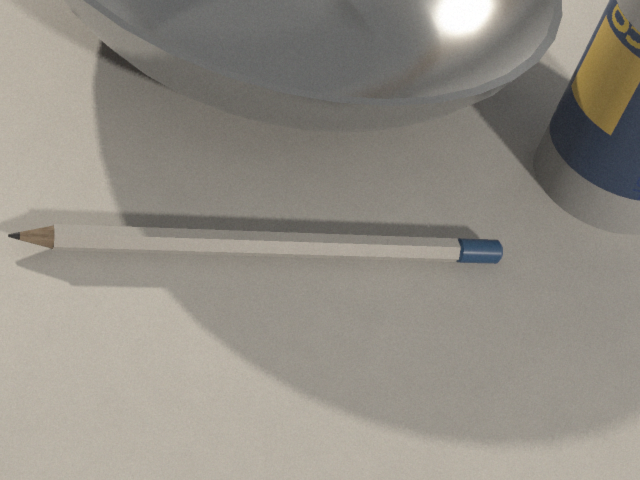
> What's the range from the camera to pixel 380,59? Answer in a sentence.
The depth is 44.2 centimeters.
> how far between the pencil at 261,243 and pixel 427,55
Tell me briefly.
Estimated: 11.9 centimeters.
> Find which of pixel 427,55 and the pencil at 261,243 lies farther from the camera. Answer in a sentence.
I'd go with pixel 427,55.
> Quick one: depth of pixel 605,54? Tell me briefly.
38.6 centimeters.
> What's the as-the-crow-flies distance from pixel 625,462 to pixel 486,96? Answer in a sentence.
I get 11.5 centimeters.
> I'd like the distance from the camera to pixel 625,462. Tell me briefly.
Roughly 34.5 centimeters.
